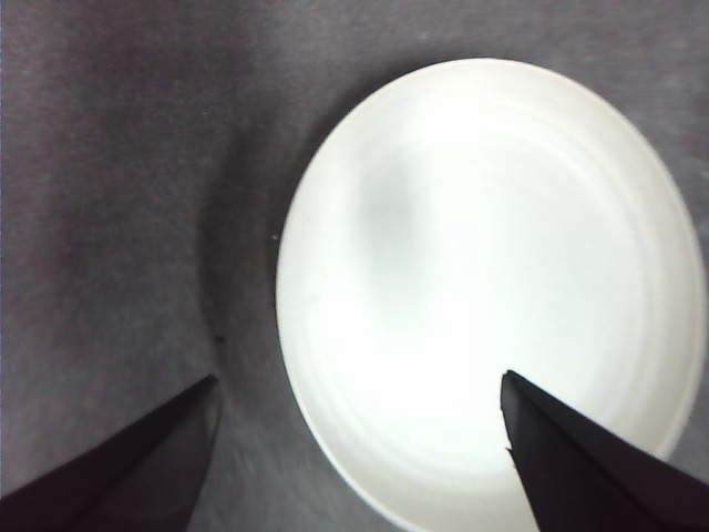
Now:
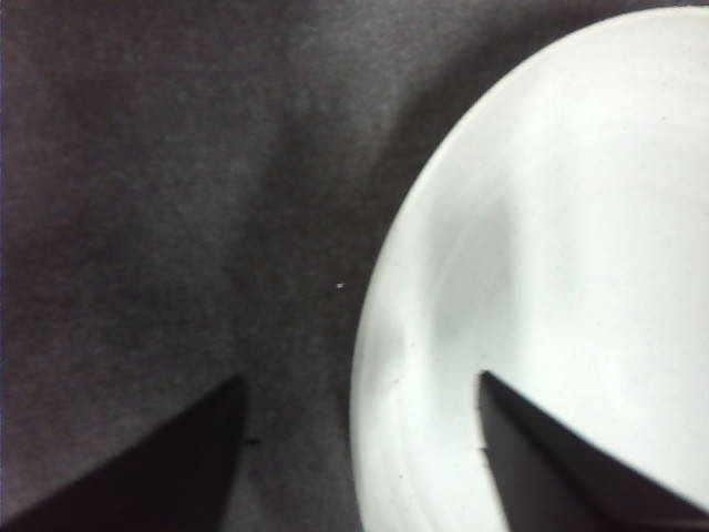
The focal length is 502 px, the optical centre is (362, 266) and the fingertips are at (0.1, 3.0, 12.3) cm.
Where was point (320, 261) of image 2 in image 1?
[261, 221]
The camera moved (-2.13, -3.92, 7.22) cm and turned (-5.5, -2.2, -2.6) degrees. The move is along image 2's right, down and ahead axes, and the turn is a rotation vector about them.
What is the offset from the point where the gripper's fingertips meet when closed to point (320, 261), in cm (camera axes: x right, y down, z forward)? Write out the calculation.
In image 1: (261, 221)
Lens distortion: small
Without the rotation = (261, 221) rotated by (5.5, 2.2, 2.6) degrees = (283, 168)
Parallax in y = 168 - 261 = -93 px
Pixels from centre = 168 - 266 = -98 px
Depth = (focal length * move down - pixels from centre * move ahead) / parallax = (502 * (-3.92) - (-98) * 7.22) / (-93) = (-1967.84 - (-707.56)) / (-93) = -1260.28 / (-93) = 13.6 cm
Right of the camera = (x - centre x) * depth / focal length = (320 - 362) * 13.6 / 502 = -1.1 cm
Down from the camera = (y - centre y) * depth / focal length = (261 - 266) * 13.6 / 502 = -0.1 cm
Offset = (right, down, depth) - fingertips = (-1.1, -0.1, 13.6) - (0.1, 3.0, 12.3) = (-1.2, -3.1, 1.3) cm
Between the fingers? no
